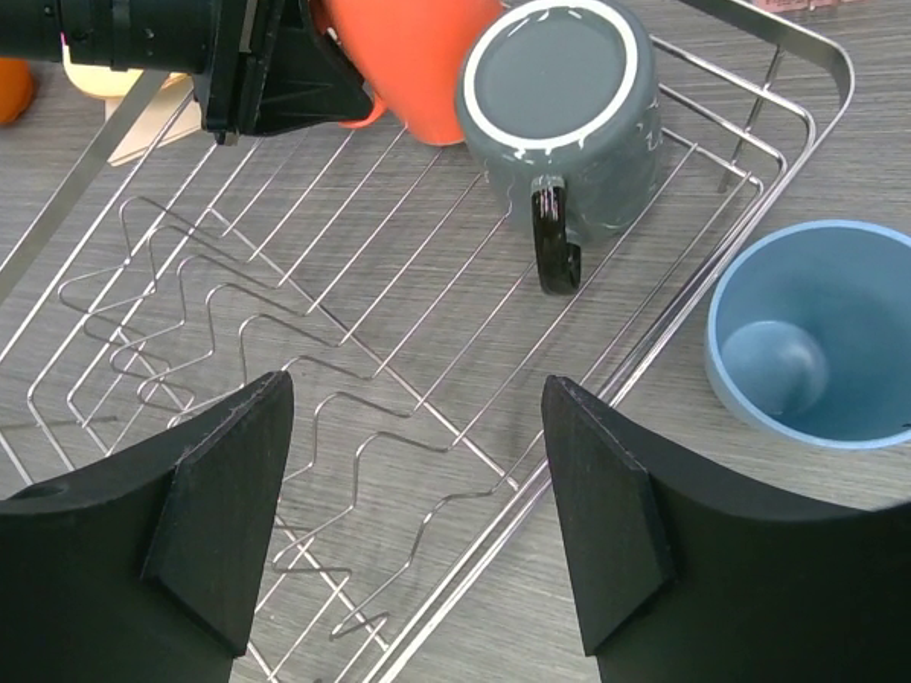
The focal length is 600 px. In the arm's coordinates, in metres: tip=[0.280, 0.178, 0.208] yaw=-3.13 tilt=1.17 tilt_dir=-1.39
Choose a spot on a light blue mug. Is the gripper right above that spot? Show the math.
Light blue mug: pixel (808, 340)
Spot straight below the gripper: (549, 435)
Error right in the picture ≈ 0.129 m
Error up in the picture ≈ 0.043 m
Picture right, in the arm's axes = (cos(yaw), sin(yaw)) = (cos(-3.13), sin(-3.13)) = (-1.000, -0.012)
Picture up, in the arm's axes = (-sin(yaw), cos(yaw)) = (0.012, -1.000)
Move = error right * picture right + error up * picture up = 0.129 * (-1.000, -0.012) + 0.043 * (0.012, -1.000) = (-0.128, -0.045) m
Target = tip + move = (0.280, 0.178) + (-0.128, -0.045) = (0.152, 0.133) m
Distance to move = sqrt((-0.128)^2 + (-0.045)^2) = 0.136 m
Lined up (within 0.02 m)? 0.136 >= 0.02, so no
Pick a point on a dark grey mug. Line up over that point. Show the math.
Dark grey mug: pixel (556, 87)
Spot straight below the gripper: (549, 435)
Error right in the picture ≈ 0.031 m
Error up in the picture ≈ 0.131 m
Picture right, in the arm's axes = (cos(yaw), sin(yaw)) = (cos(-3.13), sin(-3.13)) = (-1.000, -0.012)
Picture up, in the arm's axes = (-sin(yaw), cos(yaw)) = (0.012, -1.000)
Move = error right * picture right + error up * picture up = 0.031 * (-1.000, -0.012) + 0.131 * (0.012, -1.000) = (-0.029, -0.131) m
Target = tip + move = (0.280, 0.178) + (-0.029, -0.131) = (0.251, 0.047) m
Distance to move = sqrt((-0.029)^2 + (-0.131)^2) = 0.134 m
Lined up before moving (within 0.02 m)? 0.134 >= 0.02, so no
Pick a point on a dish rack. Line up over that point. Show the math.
Dish rack: pixel (340, 256)
Spot straight below the gripper: (549, 435)
Error right in the picture ≈ -0.129 m
Error up in the picture ≈ 0.117 m
Picture right, in the arm's axes = (cos(yaw), sin(yaw)) = (cos(-3.13), sin(-3.13)) = (-1.000, -0.012)
Picture up, in the arm's axes = (-sin(yaw), cos(yaw)) = (0.012, -1.000)
Move = error right * picture right + error up * picture up = -0.129 * (-1.000, -0.012) + 0.117 * (0.012, -1.000) = (0.130, -0.115) m
Target = tip + move = (0.280, 0.178) + (0.130, -0.115) = (0.410, 0.063) m
Distance to move = sqrt(0.130^2 + (-0.115)^2) = 0.174 m
Lined up before moving (within 0.02 m)? 0.174 >= 0.02, so no
